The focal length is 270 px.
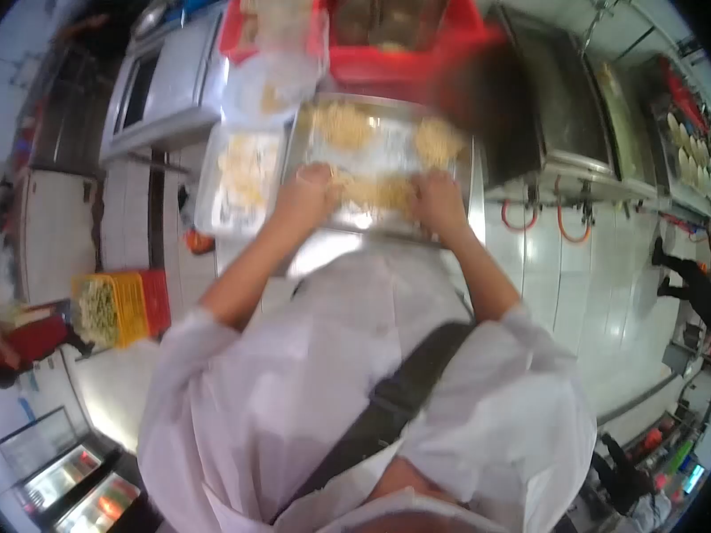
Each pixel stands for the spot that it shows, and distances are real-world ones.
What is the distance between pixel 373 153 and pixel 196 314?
0.434 metres

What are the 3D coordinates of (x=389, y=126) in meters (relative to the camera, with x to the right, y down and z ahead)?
(0.076, -0.297, 0.526)

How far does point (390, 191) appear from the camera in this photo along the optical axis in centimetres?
51.6

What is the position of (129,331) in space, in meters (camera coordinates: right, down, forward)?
(-1.253, 0.368, 1.102)

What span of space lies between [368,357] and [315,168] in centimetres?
29.9

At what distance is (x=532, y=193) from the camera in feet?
2.756

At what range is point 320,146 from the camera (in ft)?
1.735

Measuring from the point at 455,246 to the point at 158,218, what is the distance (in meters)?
1.817

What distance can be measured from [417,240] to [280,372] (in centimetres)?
42.5

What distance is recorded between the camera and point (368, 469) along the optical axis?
0.128 meters

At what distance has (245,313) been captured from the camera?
36.3 centimetres

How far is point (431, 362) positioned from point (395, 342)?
0.118 ft

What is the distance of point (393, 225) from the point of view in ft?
1.743

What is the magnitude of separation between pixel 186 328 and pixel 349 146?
445 millimetres

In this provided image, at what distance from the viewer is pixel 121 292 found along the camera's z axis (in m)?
1.086

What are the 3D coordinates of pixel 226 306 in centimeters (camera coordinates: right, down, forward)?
(-18.5, 5.8, 35.9)

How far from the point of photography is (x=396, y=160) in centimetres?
52.3

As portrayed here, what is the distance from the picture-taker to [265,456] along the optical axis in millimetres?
138
